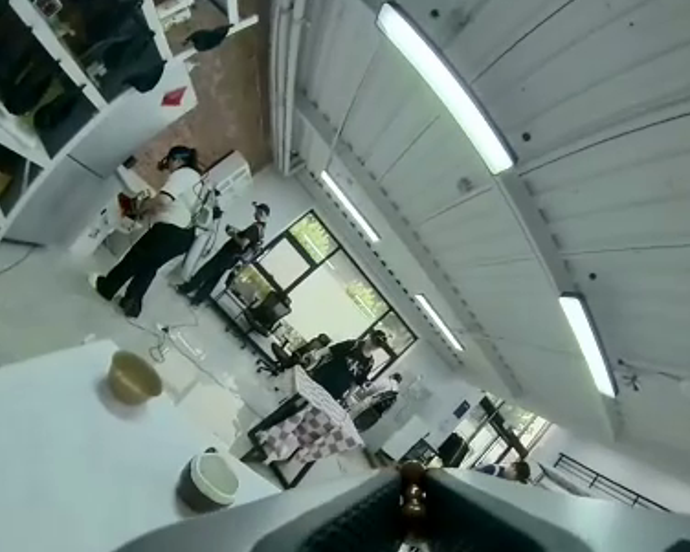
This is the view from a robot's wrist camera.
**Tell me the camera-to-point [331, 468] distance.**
It's about 3.14 m away.

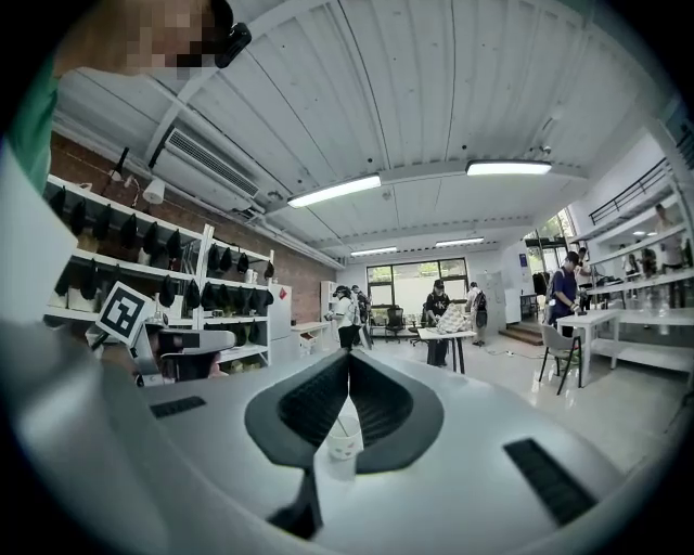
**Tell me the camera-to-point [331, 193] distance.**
It's about 1.92 m away.

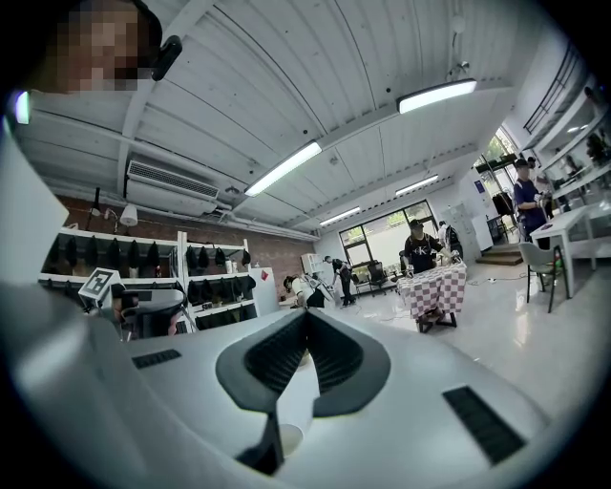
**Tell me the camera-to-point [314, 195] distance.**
It's about 3.38 m away.

